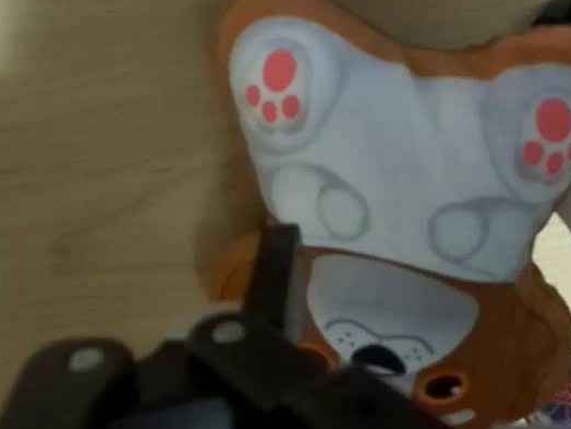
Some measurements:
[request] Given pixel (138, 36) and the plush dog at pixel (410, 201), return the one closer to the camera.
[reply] the plush dog at pixel (410, 201)
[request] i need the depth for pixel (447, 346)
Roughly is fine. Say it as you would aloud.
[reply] twenty centimetres
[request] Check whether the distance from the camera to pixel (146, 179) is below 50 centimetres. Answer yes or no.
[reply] yes
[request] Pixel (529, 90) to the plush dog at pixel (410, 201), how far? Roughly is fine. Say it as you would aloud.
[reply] four centimetres
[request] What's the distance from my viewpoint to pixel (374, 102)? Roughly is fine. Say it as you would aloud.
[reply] eighteen centimetres
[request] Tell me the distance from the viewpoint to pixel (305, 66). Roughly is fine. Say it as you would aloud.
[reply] nineteen centimetres
